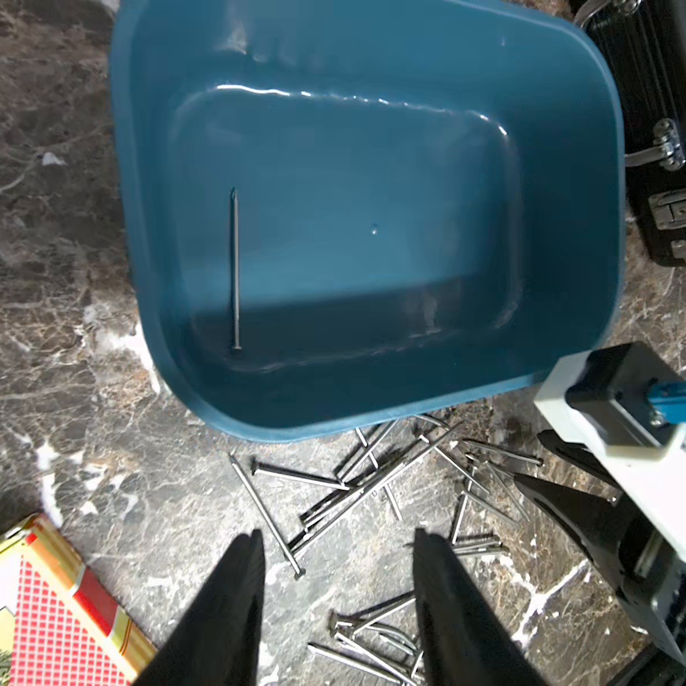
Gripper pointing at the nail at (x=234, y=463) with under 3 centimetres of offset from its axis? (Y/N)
N
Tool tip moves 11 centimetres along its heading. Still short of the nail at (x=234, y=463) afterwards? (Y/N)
N
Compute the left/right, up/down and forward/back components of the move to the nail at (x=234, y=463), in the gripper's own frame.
5.6 centimetres left, then 5.9 centimetres down, then 8.8 centimetres forward
